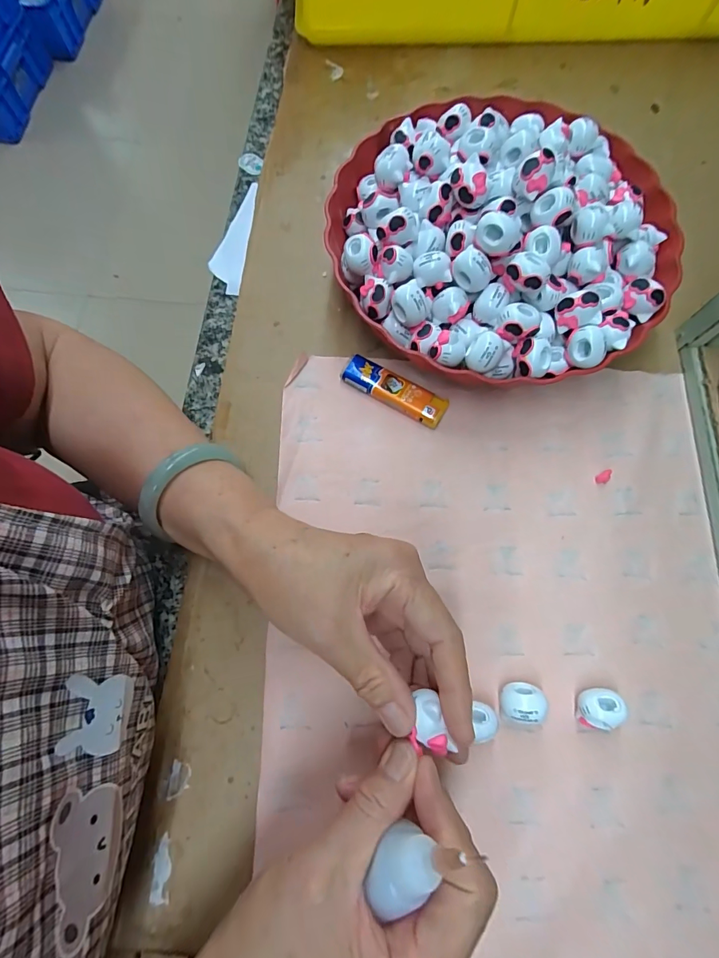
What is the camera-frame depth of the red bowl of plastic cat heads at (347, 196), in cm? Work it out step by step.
Edge pixels: (324, 241), (684, 241)
Actual size across the line of sight ≈ 25.7 cm
Apparent size = 684 - 324 = 360 px
Focal length ≈ 410 px
Distance from the camera = focal length × actual size / apparent size = 410 × 25.7 / 360 = 29.3 cm
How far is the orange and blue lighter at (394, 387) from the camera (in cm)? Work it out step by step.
Edge pixels: (346, 364), (443, 416)
Actual size across the line of sight ≈ 8.0 cm
Apparent size = √((443 - 346)² + (416 - 364)²) = 110 px
Distance from the camera = focal length × actual size / apparent size = 410 × 8.0 / 110 = 29.8 cm
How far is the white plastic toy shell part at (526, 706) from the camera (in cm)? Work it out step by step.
Edge pixels: (499, 704), (548, 704)
Actual size across the line of sight ≈ 2.9 cm
Apparent size = 548 - 499 = 49 px
Distance from the camera = focal length × actual size / apparent size = 410 × 2.9 / 49 = 24.3 cm
